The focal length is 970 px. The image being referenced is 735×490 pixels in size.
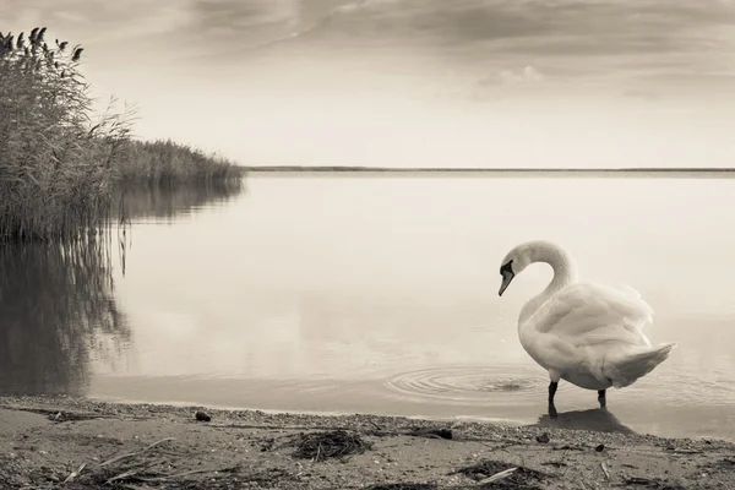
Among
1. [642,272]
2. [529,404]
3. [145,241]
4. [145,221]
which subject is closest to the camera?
[529,404]

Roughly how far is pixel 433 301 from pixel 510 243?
11.0 m

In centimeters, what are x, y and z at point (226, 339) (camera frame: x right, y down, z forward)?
(-155, 104, 1062)

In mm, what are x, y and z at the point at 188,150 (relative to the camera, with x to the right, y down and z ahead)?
(-9298, -4919, 50125)

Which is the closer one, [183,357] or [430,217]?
[183,357]

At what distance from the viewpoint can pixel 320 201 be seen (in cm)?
4675

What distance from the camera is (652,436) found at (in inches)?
263

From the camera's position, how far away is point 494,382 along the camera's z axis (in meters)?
8.52

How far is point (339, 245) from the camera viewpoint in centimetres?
2270

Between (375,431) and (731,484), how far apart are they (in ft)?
6.76

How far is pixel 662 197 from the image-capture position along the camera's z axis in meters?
54.1

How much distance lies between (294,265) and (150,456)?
1320cm

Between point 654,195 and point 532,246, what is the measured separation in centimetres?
5209

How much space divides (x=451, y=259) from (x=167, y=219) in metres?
12.4

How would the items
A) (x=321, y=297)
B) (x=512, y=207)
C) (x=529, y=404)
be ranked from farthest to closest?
(x=512, y=207) → (x=321, y=297) → (x=529, y=404)

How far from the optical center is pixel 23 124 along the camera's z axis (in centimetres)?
1819

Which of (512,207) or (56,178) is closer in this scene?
(56,178)

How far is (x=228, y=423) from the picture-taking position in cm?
636

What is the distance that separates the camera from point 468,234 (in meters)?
26.0

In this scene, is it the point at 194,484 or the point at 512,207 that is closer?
the point at 194,484

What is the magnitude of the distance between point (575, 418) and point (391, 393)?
1545 millimetres

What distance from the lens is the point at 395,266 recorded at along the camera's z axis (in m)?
18.2

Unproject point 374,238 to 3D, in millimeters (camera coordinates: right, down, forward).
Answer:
(172, -172, 24672)
